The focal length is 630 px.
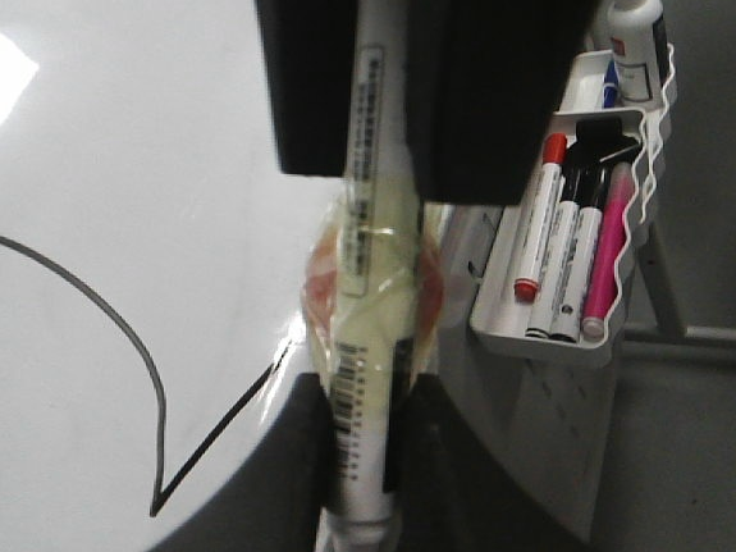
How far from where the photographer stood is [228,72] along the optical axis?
0.27 metres

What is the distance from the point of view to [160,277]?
0.754 ft

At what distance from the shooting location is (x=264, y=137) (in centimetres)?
26.2

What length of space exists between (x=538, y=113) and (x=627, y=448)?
992 millimetres

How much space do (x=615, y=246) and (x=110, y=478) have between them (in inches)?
12.62

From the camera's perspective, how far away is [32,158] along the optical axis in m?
0.23

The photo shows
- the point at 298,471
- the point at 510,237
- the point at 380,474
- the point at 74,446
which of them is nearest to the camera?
the point at 298,471

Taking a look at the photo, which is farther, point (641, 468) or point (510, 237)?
point (641, 468)

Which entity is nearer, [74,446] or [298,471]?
[298,471]

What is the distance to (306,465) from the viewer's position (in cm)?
8.3

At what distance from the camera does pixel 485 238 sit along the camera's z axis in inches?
16.95

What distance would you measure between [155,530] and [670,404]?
0.93 metres

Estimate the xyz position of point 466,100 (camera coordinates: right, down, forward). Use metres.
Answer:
(0.013, -0.023, 0.082)

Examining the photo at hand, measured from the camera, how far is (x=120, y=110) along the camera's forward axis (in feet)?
0.81

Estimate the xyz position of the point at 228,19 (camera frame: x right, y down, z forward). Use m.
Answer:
(-0.062, -0.114, 0.276)

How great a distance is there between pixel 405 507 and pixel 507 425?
1.215 ft

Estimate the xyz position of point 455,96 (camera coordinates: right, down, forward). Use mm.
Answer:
(11, -23, 81)

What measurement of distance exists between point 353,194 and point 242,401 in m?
0.15

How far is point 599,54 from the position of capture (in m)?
0.55

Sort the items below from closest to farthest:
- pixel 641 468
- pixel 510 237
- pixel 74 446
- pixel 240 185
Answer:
pixel 74 446 → pixel 240 185 → pixel 510 237 → pixel 641 468

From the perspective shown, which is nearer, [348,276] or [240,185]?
[348,276]

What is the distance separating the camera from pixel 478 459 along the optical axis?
86mm

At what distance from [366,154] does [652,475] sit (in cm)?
97.8
